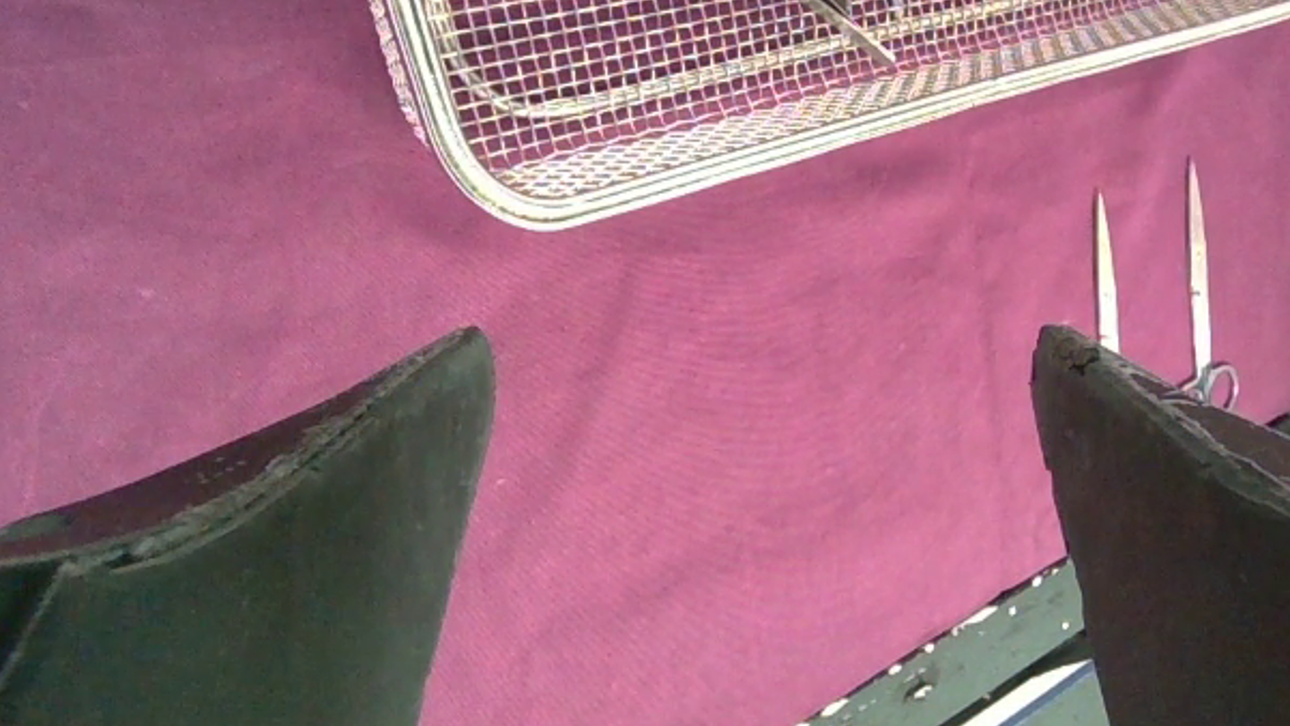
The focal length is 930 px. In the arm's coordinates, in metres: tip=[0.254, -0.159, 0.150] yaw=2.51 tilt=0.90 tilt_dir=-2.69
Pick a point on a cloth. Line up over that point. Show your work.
Cloth: pixel (168, 230)
Spot straight below the gripper: (520, 250)
Gap right in the image: about -0.086 m
Gap up in the image: about 0.010 m
Image right, in the arm's axes = (cos(yaw), sin(yaw)) = (cos(2.51), sin(2.51)) = (-0.807, 0.590)
Image up, in the arm's axes = (-sin(yaw), cos(yaw)) = (-0.590, -0.807)
Move = gap right * image right + gap up * image up = -0.086 * (-0.807, 0.590) + 0.010 * (-0.590, -0.807) = (0.064, -0.059) m
Goal = tip + move = (0.254, -0.159) + (0.064, -0.059) = (0.318, -0.218) m
Distance to move = sqrt(0.064^2 + (-0.059)^2) = 0.087 m
Lined up already (within 0.02 m)? 0.087 >= 0.02, so no
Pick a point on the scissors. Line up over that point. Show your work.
Scissors: pixel (1218, 372)
Spot straight below the gripper: (520, 250)
Gap right in the image: about 0.344 m
Gap up in the image: about -0.086 m
Image right, in the arm's axes = (cos(yaw), sin(yaw)) = (cos(2.51), sin(2.51)) = (-0.807, 0.590)
Image up, in the arm's axes = (-sin(yaw), cos(yaw)) = (-0.590, -0.807)
Move = gap right * image right + gap up * image up = 0.344 * (-0.807, 0.590) + (-0.086) * (-0.590, -0.807) = (-0.227, 0.272) m
Goal = tip + move = (0.254, -0.159) + (-0.227, 0.272) = (0.027, 0.113) m
Distance to move = sqrt((-0.227)^2 + 0.272^2) = 0.354 m
Lined up already (within 0.02 m)? 0.354 >= 0.02, so no
